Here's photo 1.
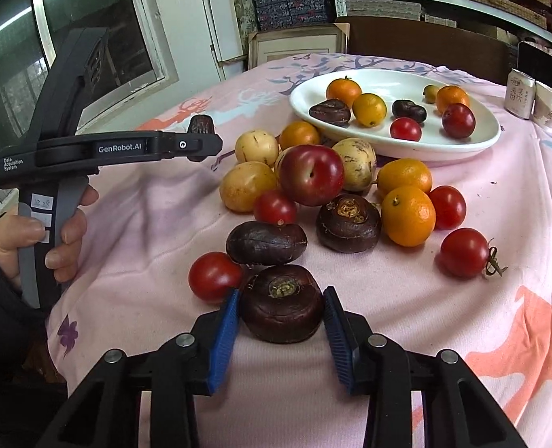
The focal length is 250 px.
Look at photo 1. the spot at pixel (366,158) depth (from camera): 0.17 m
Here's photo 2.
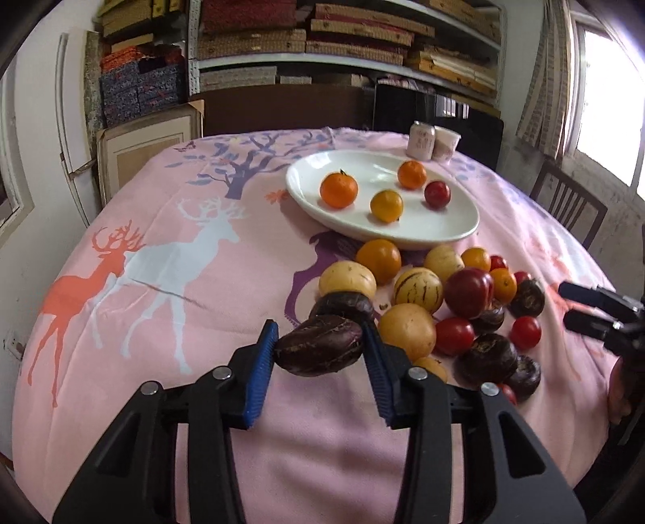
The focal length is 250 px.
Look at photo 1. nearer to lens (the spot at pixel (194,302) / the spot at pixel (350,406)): the spot at pixel (350,406)
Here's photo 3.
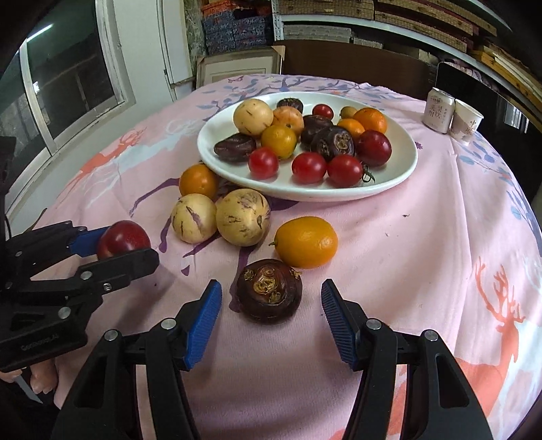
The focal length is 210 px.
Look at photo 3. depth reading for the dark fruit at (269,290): 0.11 m
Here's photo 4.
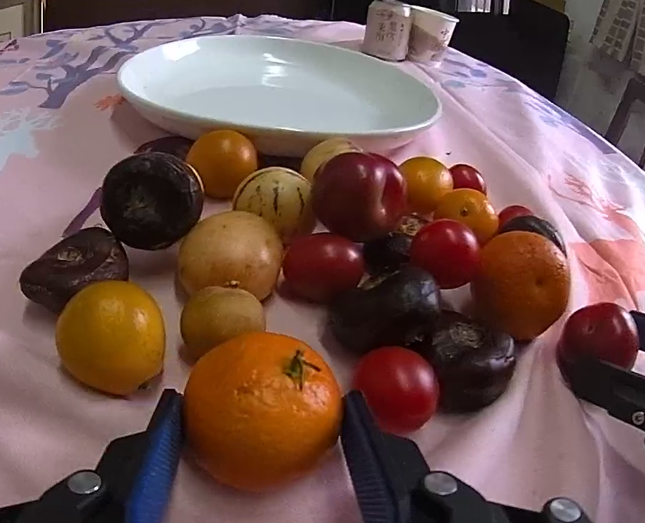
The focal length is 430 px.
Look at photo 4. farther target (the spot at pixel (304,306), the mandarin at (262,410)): the spot at pixel (304,306)
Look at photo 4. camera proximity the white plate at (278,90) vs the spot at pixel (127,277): the spot at pixel (127,277)
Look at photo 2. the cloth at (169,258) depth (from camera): 0.21 m
